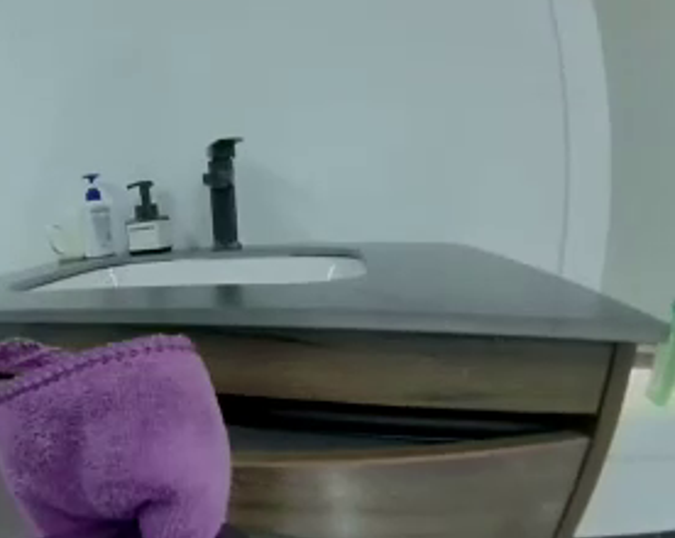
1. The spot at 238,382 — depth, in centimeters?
roughly 26.0 cm
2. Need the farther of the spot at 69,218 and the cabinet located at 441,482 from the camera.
the spot at 69,218
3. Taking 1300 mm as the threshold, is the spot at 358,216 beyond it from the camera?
no
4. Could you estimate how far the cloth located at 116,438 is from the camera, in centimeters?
roughly 6.8 cm
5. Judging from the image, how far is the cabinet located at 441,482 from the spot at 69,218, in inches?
roughly 30.9 in
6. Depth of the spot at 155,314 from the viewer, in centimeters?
roughly 23.7 cm
